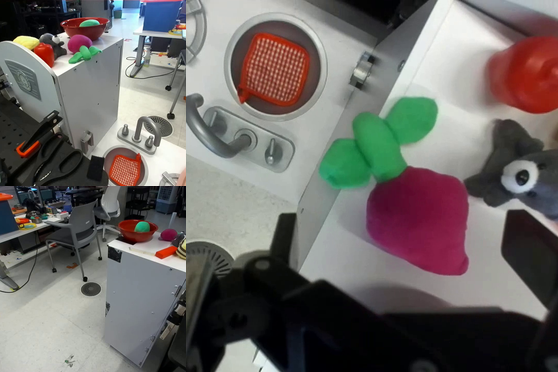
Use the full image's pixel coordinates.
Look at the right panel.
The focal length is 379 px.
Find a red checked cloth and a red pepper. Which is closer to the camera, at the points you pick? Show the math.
Red checked cloth: pixel (278, 67), depth: about 63.9 cm
Red pepper: pixel (538, 75), depth: about 19.3 cm
Comparison: 19.3 < 63.9
Closer to the camera: red pepper
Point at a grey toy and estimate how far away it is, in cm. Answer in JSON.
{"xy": [546, 179], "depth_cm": 20.0}
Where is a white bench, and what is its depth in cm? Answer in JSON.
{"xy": [339, 247], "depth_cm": 26.5}
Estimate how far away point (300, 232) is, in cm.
34.3
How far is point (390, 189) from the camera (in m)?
0.225
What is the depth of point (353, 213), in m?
0.259
